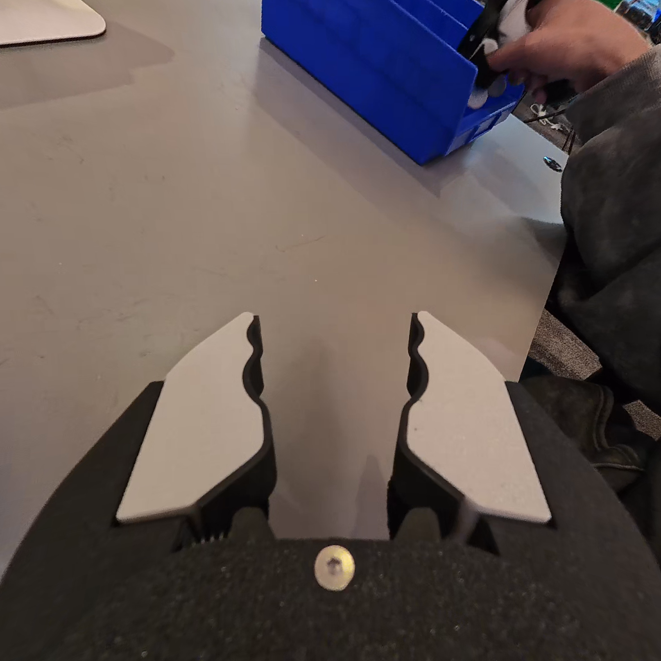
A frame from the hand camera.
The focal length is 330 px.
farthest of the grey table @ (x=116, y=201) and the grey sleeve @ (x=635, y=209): grey sleeve
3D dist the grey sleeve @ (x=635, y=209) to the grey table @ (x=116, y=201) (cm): 44
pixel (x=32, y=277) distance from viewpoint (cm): 19
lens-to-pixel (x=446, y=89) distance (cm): 32
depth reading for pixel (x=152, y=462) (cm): 7
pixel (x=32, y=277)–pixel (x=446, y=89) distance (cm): 36
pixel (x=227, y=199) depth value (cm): 27
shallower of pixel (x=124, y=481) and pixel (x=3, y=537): pixel (x=124, y=481)
